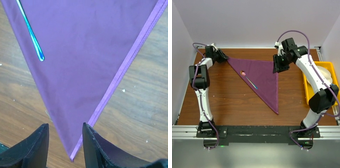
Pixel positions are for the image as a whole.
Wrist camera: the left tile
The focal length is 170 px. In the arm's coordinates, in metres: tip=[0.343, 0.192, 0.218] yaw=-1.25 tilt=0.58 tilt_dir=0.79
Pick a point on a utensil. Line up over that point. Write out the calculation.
Utensil: at (31, 35)
Where the gripper would land: (96, 78)
Gap right in the picture ≈ -0.134 m
Gap up in the picture ≈ 0.080 m
Picture right, in the arm's axes = (cos(yaw), sin(yaw)) = (cos(-1.25), sin(-1.25)) = (0.315, -0.949)
Picture up, in the arm's axes = (-sin(yaw), cos(yaw)) = (0.949, 0.315)
Move = gap right · picture right + gap up · picture up = -0.134 · (0.315, -0.949) + 0.080 · (0.949, 0.315) = (0.034, 0.152) m
Goal = tip + move = (0.343, 0.192) + (0.034, 0.152) = (0.377, 0.344) m
Distance to move = √(0.034² + 0.152²) = 0.156 m
Lined up before moving (within 0.02 m)? 0.156 ≥ 0.02, so no
